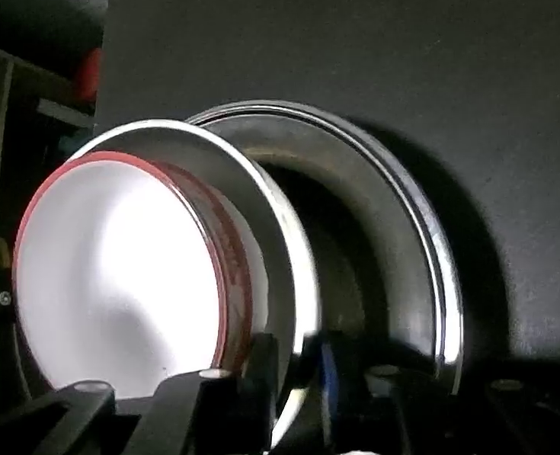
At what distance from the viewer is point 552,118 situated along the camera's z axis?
17.8 centimetres

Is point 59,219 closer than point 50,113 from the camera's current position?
Yes

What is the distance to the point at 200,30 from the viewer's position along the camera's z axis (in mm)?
270

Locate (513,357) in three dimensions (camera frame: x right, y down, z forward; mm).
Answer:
(77, 43, 173)

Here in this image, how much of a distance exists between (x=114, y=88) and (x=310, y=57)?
123 mm

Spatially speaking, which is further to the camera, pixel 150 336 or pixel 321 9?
pixel 321 9

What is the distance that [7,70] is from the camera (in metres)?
1.088

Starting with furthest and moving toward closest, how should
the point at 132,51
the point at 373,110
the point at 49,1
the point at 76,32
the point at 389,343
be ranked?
the point at 76,32 → the point at 49,1 → the point at 132,51 → the point at 373,110 → the point at 389,343

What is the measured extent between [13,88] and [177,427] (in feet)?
4.119

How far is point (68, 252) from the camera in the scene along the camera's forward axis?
186mm

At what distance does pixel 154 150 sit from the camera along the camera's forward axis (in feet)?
0.576

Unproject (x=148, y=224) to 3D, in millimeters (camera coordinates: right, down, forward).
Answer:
(-41, -1, 173)

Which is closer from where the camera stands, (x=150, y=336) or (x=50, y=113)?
(x=150, y=336)

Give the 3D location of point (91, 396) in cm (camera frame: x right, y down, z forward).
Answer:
(-3.2, 2.9, 8.9)

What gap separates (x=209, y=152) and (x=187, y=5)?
15.1 cm

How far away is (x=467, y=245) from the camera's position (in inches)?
7.38

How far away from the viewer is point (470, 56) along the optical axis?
19.6cm

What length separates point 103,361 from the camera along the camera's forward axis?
18.0 cm

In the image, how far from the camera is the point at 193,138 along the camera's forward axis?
0.165m

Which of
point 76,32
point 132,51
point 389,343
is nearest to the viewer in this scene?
point 389,343

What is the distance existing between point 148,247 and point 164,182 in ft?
0.090

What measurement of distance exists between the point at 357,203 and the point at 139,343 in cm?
8.3

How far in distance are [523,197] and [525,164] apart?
1.2cm
